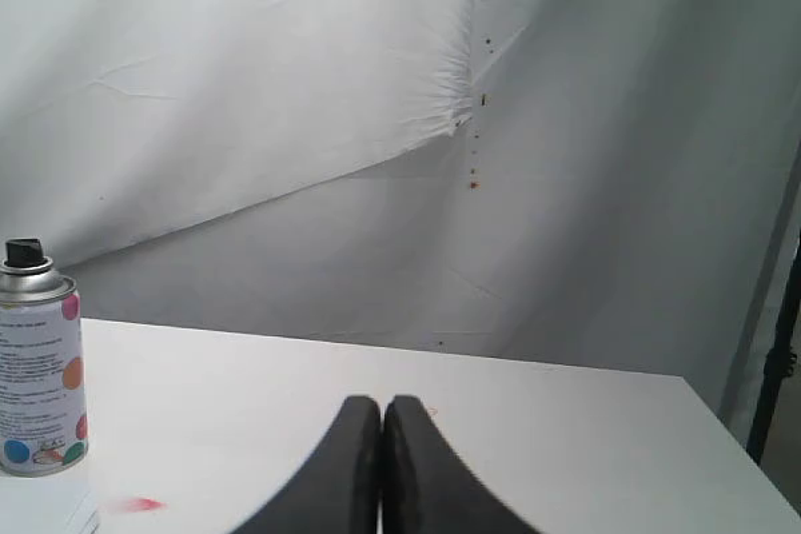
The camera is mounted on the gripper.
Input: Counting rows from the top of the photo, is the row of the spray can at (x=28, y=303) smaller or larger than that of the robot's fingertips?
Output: The row number is smaller for the spray can at (x=28, y=303).
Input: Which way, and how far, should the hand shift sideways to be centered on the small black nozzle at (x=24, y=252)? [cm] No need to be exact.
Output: My estimate is 22 cm to the left.
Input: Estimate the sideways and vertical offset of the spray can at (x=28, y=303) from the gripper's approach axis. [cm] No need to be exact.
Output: Move 22 cm to the left and 8 cm down.
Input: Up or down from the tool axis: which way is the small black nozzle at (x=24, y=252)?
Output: Shift down.
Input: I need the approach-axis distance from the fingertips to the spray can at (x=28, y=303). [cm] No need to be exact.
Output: About 29 cm, forward only.
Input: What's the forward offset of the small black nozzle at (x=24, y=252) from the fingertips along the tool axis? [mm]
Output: 313 mm in the pointing direction.
